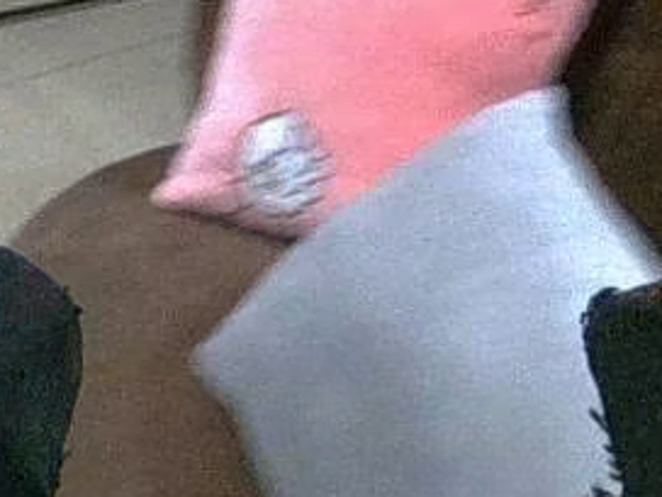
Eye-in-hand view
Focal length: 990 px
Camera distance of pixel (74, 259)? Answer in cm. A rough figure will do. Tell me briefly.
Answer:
The depth of pixel (74, 259) is 76 cm.
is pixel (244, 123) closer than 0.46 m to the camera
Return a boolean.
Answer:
false
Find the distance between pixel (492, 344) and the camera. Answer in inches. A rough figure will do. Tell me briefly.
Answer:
From where the picture was taken, pixel (492, 344) is about 18 in away.
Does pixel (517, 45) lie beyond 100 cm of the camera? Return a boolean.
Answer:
false
